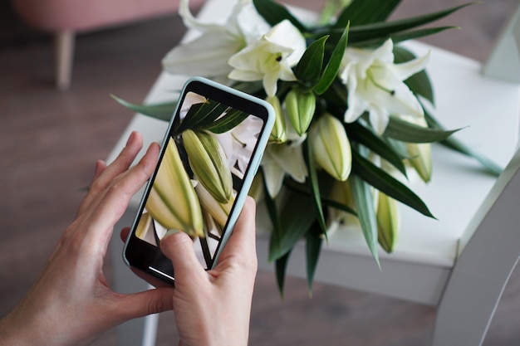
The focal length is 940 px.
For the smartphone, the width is 0.066 meters.
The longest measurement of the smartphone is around 0.140 meters.
